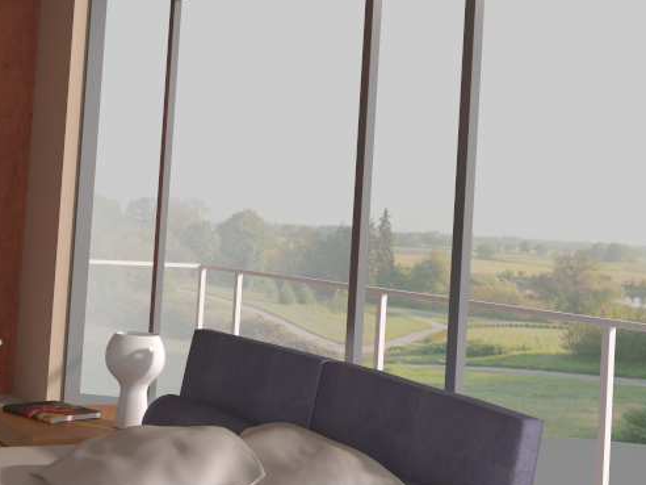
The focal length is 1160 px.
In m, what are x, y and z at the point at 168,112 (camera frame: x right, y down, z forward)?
(-0.73, -0.61, 5.43)

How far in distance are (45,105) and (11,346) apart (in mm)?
1400

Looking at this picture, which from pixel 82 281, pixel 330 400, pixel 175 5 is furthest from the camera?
pixel 82 281

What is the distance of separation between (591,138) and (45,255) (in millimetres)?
17530

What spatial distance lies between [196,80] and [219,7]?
5.15 ft

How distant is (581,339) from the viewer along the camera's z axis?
22.5 meters

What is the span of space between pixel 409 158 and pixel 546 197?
2736 millimetres

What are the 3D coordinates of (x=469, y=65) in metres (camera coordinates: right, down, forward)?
(0.45, -0.54, 3.57)

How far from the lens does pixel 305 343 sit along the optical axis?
2315 cm

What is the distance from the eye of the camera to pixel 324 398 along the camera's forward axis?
331 centimetres

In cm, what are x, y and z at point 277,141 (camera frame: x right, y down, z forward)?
(-91, -202, 2319)

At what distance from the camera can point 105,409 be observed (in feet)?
15.2

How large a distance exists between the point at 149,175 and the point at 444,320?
6.57 meters

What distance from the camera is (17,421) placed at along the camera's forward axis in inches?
167

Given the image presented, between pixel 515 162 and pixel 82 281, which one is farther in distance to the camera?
pixel 515 162

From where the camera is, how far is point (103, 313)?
2365 cm

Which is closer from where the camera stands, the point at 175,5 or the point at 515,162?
the point at 175,5

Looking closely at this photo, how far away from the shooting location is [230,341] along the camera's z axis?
3843 mm

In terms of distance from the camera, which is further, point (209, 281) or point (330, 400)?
point (209, 281)

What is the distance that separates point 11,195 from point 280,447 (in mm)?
4077

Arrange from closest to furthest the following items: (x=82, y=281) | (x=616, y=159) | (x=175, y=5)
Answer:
(x=175, y=5)
(x=82, y=281)
(x=616, y=159)

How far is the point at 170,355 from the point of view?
77.1 ft

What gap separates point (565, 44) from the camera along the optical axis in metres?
22.5
